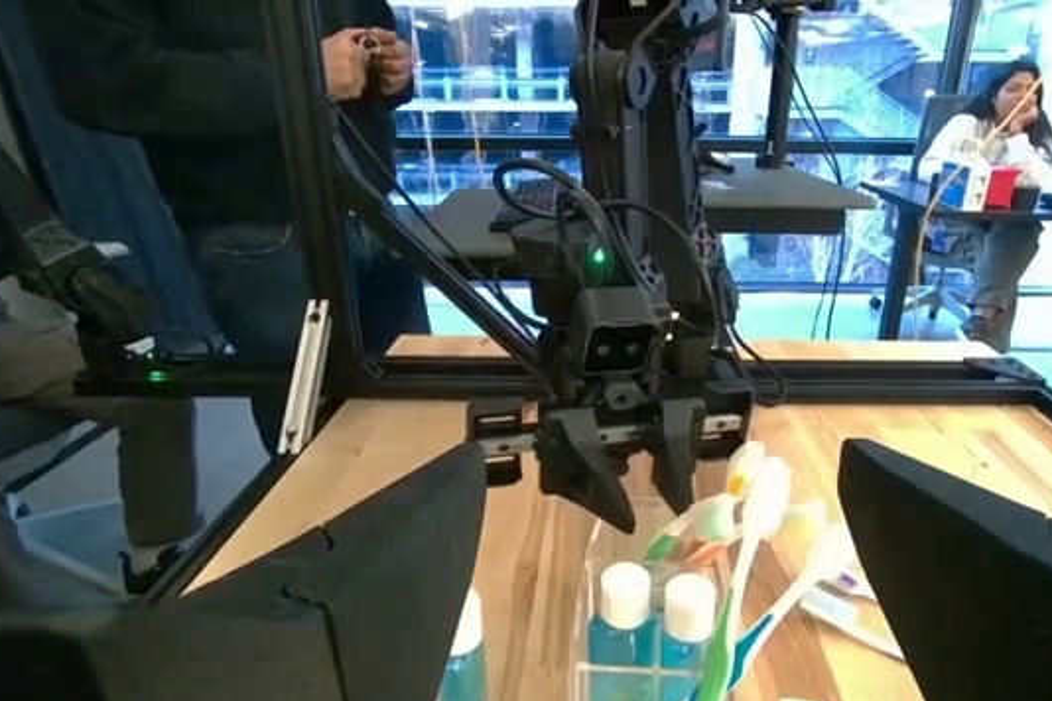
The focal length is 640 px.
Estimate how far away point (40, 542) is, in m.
1.45
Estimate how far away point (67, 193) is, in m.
2.06
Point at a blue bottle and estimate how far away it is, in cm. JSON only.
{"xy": [625, 623], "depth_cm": 28.3}
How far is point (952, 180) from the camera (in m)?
2.13
